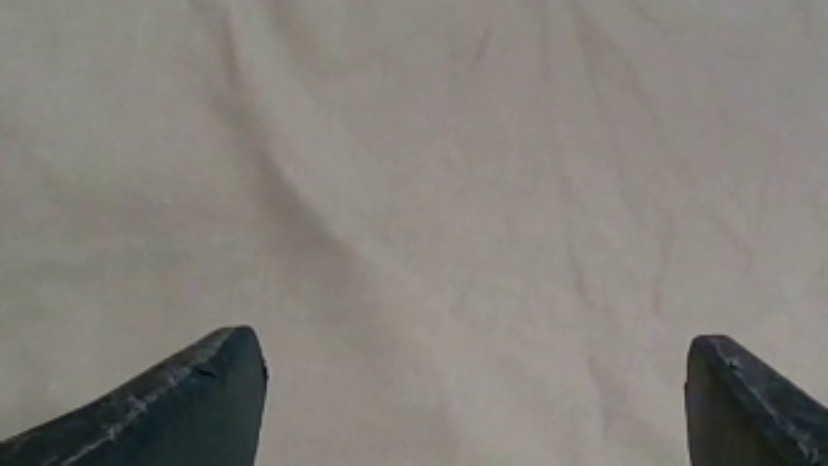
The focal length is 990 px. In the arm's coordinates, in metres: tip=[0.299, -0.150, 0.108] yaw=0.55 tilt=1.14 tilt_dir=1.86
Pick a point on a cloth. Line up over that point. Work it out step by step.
Cloth: pixel (486, 13)
Where the gripper would land: (295, 380)
Error right in the image ≈ 0.046 m
Error up in the image ≈ 0.097 m
Image right, in the arm's axes = (cos(yaw), sin(yaw)) = (cos(0.55), sin(0.55)) = (0.853, 0.523)
Image up, in the arm's axes = (-sin(yaw), cos(yaw)) = (-0.523, 0.853)
Move = error right · image right + error up · image up = 0.046 · (0.853, 0.523) + 0.097 · (-0.523, 0.853) = (-0.011, 0.107) m
Target = tip + move = (0.299, -0.150) + (-0.011, 0.107) = (0.288, -0.043) m
Distance to move = √((-0.011)² + 0.107²) = 0.108 m
Lined up before the move (within 0.02 m)? 0.108 ≥ 0.02, so no
